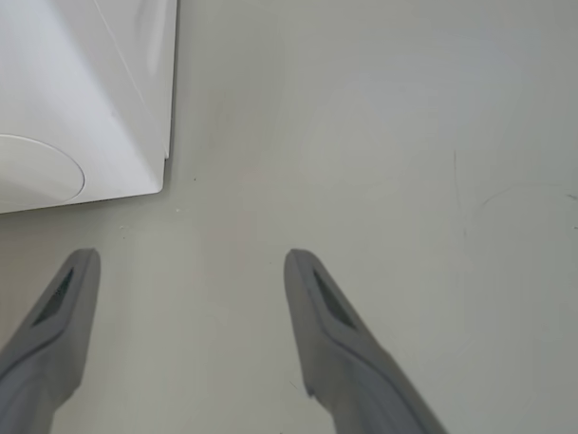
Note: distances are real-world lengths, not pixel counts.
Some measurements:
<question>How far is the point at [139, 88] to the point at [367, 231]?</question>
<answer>20.2 cm</answer>
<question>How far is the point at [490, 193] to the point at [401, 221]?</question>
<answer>6.5 cm</answer>
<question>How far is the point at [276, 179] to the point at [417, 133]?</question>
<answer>11.6 cm</answer>
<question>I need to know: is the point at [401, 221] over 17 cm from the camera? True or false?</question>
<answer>True</answer>
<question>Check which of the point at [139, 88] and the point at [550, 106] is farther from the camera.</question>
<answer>The point at [550, 106]</answer>
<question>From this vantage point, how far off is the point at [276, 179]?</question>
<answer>39.7 cm</answer>
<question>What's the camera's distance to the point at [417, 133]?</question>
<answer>40.4 cm</answer>
